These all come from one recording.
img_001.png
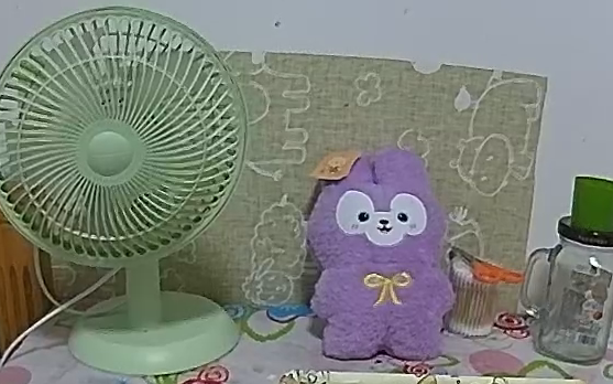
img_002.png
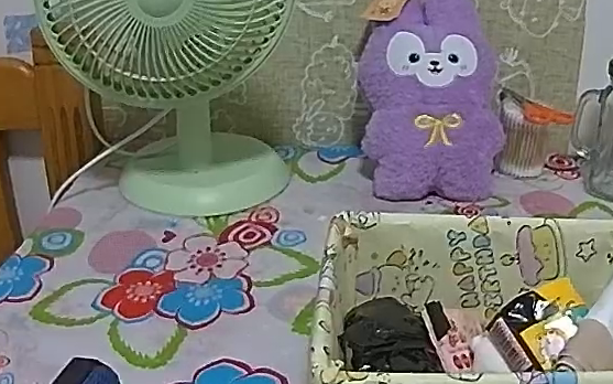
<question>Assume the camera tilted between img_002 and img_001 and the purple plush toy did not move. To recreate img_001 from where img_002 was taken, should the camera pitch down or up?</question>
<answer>up</answer>
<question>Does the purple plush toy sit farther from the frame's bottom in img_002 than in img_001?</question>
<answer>yes</answer>
